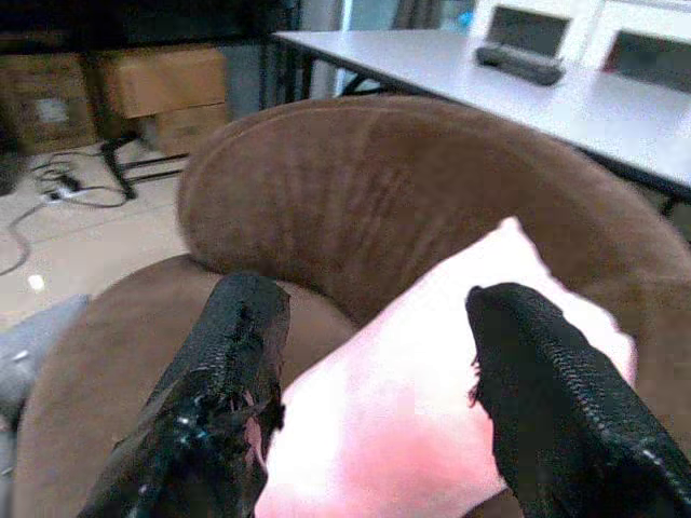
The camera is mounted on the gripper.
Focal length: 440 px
Who's farther from the camera here, the surface at (x=544, y=104) or the surface at (x=268, y=427)? Answer: the surface at (x=544, y=104)
Is the surface at (x=456, y=268) further away from the camera than the surface at (x=56, y=371)? Answer: no
The surface at (x=335, y=321) or the surface at (x=319, y=46), which one's closer? Answer: the surface at (x=335, y=321)
Estimate how far from the lens the surface at (x=371, y=158) is. (in inches) Answer: 27.7 inches
How much is the distance from the surface at (x=335, y=321) to the surface at (x=56, y=371)? (in inches) Answer: 16.4 inches
